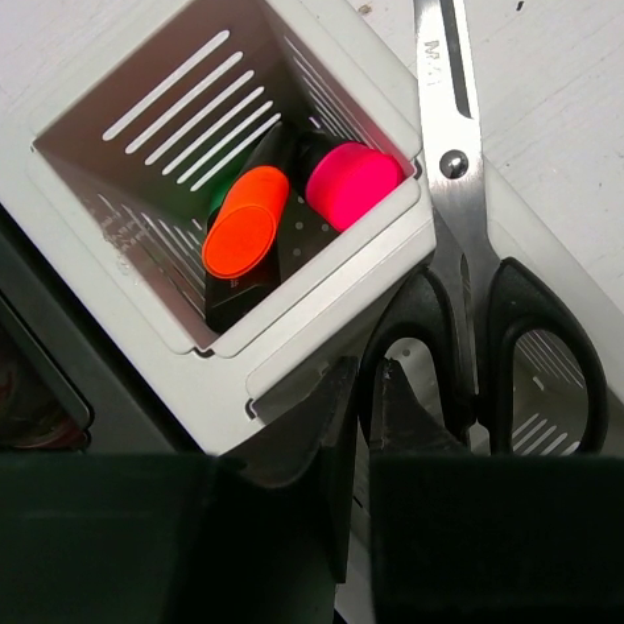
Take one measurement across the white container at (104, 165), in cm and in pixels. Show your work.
Actual span ≈ 10.6 cm
Edge pixels: (89, 309), (394, 57)
Span in the image = sqrt((394 - 89)^2 + (309 - 57)^2) = 396 px
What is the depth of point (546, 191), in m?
0.26
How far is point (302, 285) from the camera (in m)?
0.13
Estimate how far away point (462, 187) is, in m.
0.12
